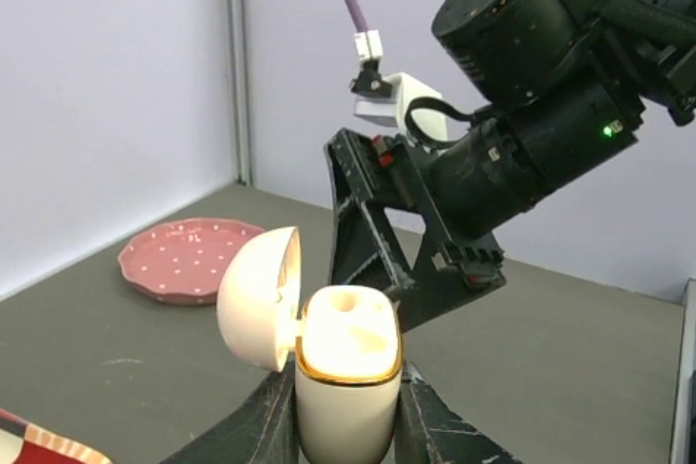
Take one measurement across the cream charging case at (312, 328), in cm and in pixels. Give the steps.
Actual size ≈ 5.3 cm
Edge pixels: (250, 241), (391, 439)
Apparent size = √((391 − 250)² + (439 − 241)²) = 243 px
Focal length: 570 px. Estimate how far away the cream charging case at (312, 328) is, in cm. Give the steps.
Distance = focal length × actual size ÷ apparent size = 570 × 5.3 ÷ 243 = 12.4 cm
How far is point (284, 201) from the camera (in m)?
0.925
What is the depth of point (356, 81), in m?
0.381
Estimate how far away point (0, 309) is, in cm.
64.7
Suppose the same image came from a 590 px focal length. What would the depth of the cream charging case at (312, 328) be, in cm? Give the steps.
Distance = focal length × actual size ÷ apparent size = 590 × 5.3 ÷ 243 = 12.9 cm
